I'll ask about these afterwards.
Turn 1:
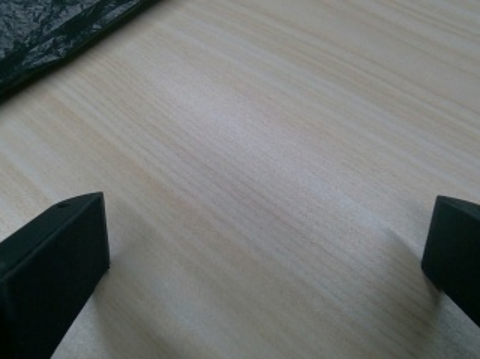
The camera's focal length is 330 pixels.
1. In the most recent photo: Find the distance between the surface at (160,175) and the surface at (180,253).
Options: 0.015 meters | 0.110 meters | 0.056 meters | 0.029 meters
0.029 meters
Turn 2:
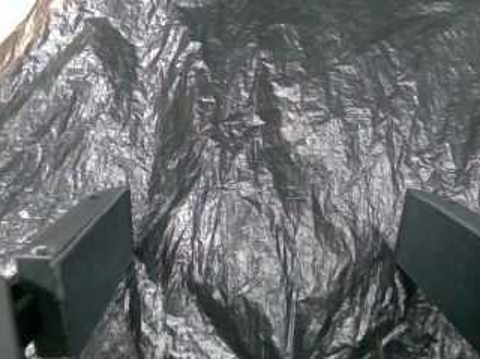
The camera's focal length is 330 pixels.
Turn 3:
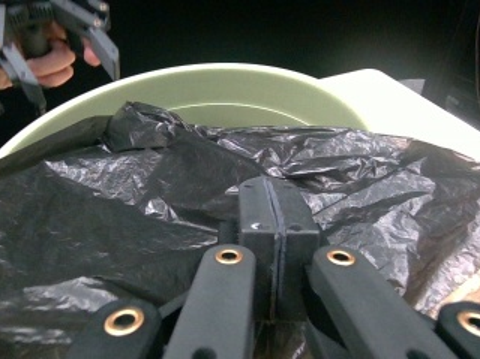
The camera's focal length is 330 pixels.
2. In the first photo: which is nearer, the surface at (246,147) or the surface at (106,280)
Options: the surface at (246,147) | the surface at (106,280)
the surface at (106,280)
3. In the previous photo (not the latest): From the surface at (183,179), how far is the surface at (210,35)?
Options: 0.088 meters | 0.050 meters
0.088 meters
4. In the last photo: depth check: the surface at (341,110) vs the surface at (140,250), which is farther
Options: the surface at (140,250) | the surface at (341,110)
the surface at (341,110)
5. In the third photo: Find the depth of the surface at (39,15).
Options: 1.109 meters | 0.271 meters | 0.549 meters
0.271 meters
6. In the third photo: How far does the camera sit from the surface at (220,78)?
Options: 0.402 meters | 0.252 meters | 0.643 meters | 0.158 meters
0.252 meters
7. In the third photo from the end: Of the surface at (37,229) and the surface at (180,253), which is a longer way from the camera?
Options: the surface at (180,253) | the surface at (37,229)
the surface at (180,253)
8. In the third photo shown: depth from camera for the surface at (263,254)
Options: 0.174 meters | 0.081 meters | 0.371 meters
0.081 meters
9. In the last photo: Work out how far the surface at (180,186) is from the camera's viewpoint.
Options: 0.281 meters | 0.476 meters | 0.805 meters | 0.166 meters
0.166 meters
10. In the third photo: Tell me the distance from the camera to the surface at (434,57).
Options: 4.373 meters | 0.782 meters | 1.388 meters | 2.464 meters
1.388 meters
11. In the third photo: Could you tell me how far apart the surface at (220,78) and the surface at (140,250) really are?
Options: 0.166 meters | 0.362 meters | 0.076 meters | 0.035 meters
0.166 meters
